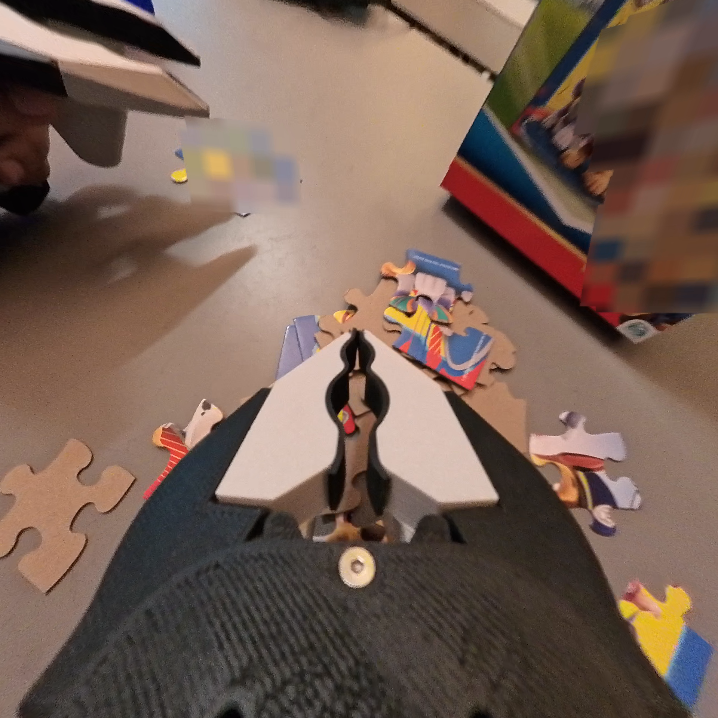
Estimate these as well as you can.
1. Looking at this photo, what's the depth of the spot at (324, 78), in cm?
29.5 cm
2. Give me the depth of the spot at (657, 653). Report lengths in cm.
15.2 cm
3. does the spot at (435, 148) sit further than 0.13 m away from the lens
Yes
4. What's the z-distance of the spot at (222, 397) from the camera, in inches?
7.2 in
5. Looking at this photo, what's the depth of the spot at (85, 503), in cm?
15.7 cm
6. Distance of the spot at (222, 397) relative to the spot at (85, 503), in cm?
8.3 cm
